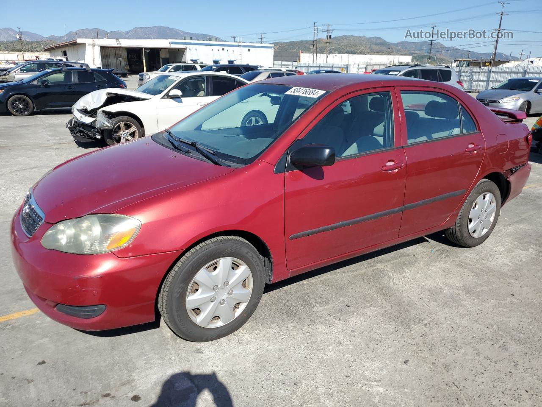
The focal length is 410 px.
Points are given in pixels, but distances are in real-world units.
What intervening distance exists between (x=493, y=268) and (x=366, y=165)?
1.82m

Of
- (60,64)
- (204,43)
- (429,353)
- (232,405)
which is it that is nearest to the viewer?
(232,405)

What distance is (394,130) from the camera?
133 inches

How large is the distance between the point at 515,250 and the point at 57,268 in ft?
13.9

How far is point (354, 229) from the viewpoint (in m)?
3.23

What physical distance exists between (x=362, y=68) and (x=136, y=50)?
28935mm

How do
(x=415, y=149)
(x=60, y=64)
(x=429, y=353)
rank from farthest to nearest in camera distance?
(x=60, y=64), (x=415, y=149), (x=429, y=353)

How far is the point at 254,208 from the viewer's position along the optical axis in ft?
8.78

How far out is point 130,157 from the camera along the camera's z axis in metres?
3.14

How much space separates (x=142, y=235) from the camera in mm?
2350

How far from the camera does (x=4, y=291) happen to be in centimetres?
330

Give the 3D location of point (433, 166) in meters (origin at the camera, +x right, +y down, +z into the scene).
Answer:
(1.40, -0.31, 3.54)

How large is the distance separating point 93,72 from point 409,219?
13.8 m

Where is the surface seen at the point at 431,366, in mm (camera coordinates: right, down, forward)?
(1013, 1027, 2607)

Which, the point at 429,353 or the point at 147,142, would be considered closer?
the point at 429,353

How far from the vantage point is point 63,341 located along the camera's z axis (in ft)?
9.01

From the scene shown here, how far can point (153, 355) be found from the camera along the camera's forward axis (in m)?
2.62

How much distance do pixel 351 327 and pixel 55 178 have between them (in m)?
2.41

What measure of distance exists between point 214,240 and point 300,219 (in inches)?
26.1

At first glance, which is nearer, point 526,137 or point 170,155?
point 170,155

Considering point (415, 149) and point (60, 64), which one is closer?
point (415, 149)

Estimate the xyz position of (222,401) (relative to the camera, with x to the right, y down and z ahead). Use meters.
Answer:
(-0.27, 1.10, 2.29)

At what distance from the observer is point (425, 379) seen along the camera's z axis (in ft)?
8.17
